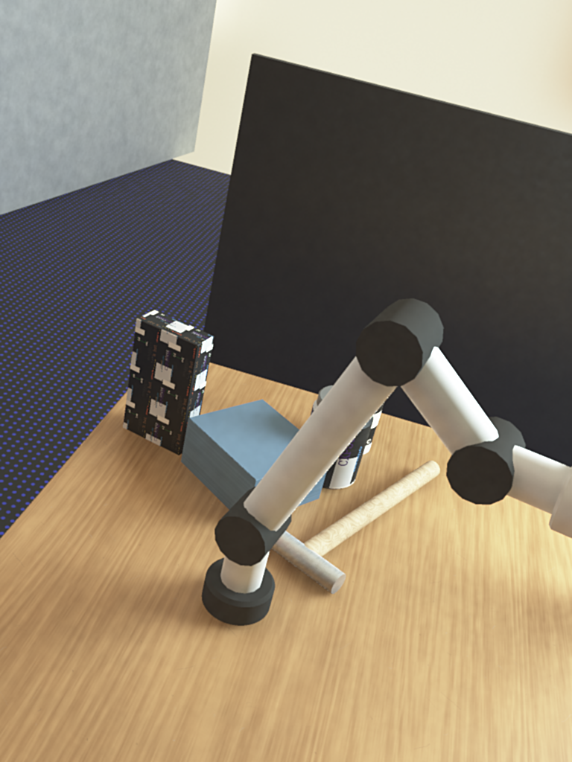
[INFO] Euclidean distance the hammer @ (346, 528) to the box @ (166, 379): 0.301 m.
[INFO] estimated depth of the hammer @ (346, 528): 0.999 m.
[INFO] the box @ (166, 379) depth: 1.059 m.
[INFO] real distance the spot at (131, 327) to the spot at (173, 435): 2.356 m.
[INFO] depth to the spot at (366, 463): 1.176 m.
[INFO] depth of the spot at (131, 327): 3.374 m.
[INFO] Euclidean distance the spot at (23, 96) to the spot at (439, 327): 3.834 m.
